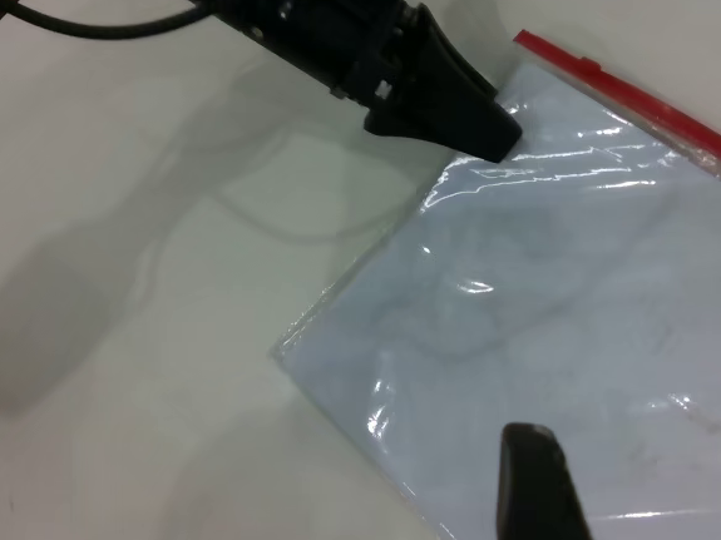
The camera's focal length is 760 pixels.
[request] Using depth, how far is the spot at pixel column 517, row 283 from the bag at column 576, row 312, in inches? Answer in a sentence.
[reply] The real-world distance between the spot at pixel column 517, row 283 and the bag at column 576, row 312 is approximately 1.3 inches.
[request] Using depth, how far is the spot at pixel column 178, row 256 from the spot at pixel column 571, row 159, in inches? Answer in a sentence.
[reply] The real-world distance between the spot at pixel column 178, row 256 and the spot at pixel column 571, row 159 is approximately 9.5 inches.
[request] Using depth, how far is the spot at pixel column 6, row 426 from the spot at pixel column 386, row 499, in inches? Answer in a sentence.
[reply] The real-world distance between the spot at pixel column 6, row 426 and the spot at pixel column 386, row 499 is approximately 10.2 inches.
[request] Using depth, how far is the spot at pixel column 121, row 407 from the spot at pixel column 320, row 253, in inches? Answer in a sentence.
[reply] The real-world distance between the spot at pixel column 121, row 407 and the spot at pixel column 320, row 253 is approximately 5.8 inches.
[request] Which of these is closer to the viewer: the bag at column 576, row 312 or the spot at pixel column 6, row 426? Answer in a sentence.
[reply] Between the bag at column 576, row 312 and the spot at pixel column 6, row 426, the one that comes first in depth is the bag at column 576, row 312.
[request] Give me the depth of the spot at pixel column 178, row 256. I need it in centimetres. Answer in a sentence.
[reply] From where the picture was taken, the spot at pixel column 178, row 256 is about 47.2 centimetres away.
